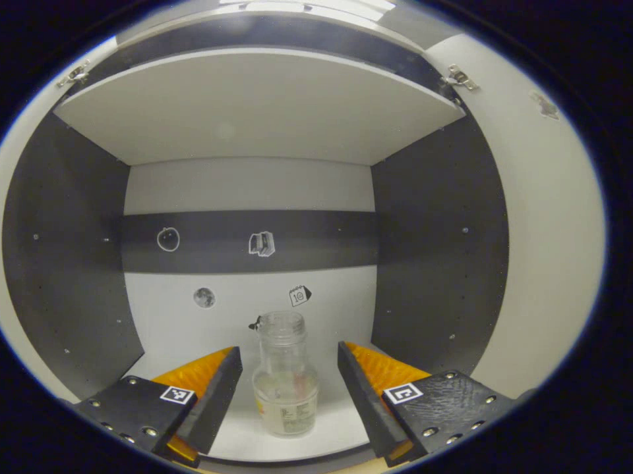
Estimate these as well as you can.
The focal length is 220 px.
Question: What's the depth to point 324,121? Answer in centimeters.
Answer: 25.8cm.

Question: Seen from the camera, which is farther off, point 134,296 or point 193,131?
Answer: Point 134,296.

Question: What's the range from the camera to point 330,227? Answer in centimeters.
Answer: 38.7cm.

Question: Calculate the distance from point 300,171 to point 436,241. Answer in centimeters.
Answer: 27.2cm.

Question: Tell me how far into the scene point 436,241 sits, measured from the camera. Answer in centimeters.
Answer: 27.3cm.

